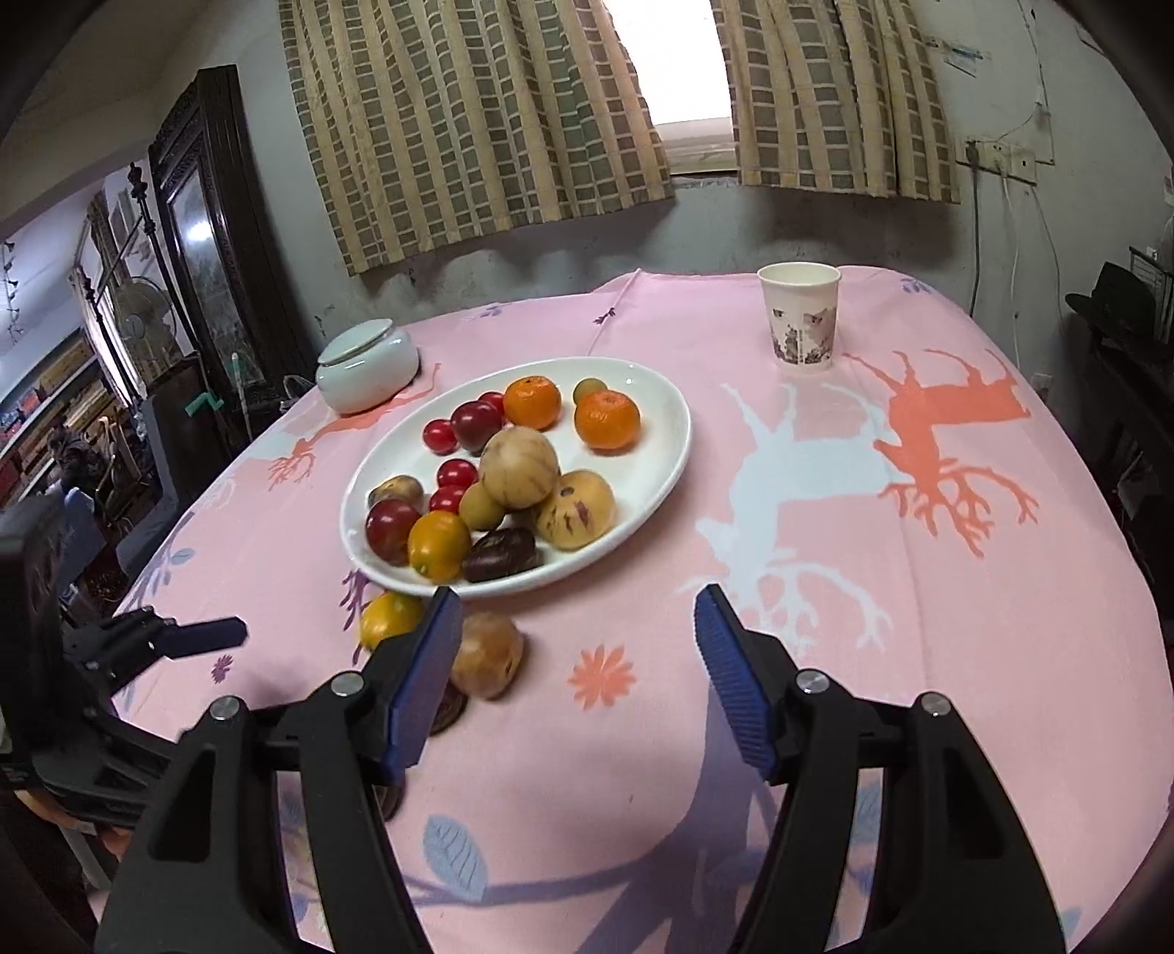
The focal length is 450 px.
Query: When the paper cup near (800, 320) is pulled away from the large tan melon-like fruit near (518, 468), which side of the paper cup near (800, 320) goes first, right or left? Return JSON.
Result: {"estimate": "right"}
Query: From the camera's view, to catch the paper cup near (800, 320) before it topples sideways into the dark purple fruit near (501, 555), put the support on its right or left side? Return JSON.
Result: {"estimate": "left"}
Query: If a scanner read this picture from top to bottom, which of the paper cup near (800, 320) or the large tan melon-like fruit near (518, 468) would get scanned last? Return JSON.
Result: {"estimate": "the large tan melon-like fruit"}
